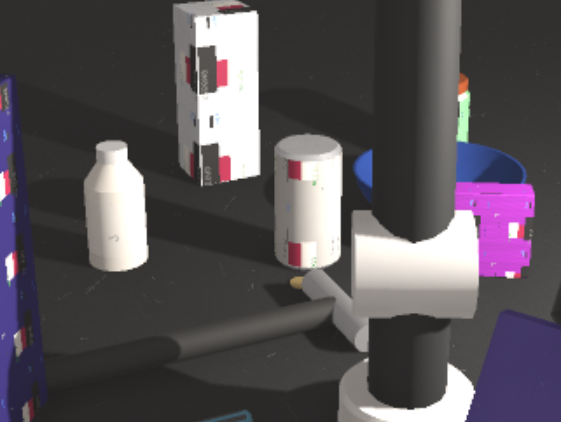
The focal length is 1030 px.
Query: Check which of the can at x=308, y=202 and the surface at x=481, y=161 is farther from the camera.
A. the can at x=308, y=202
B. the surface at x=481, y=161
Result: B. the surface at x=481, y=161
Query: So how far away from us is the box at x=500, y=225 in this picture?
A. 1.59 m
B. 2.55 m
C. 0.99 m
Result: C. 0.99 m
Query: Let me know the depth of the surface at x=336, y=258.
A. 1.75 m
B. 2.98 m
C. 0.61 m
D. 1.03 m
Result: D. 1.03 m
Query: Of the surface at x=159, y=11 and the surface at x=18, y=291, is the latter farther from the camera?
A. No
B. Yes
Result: A. No
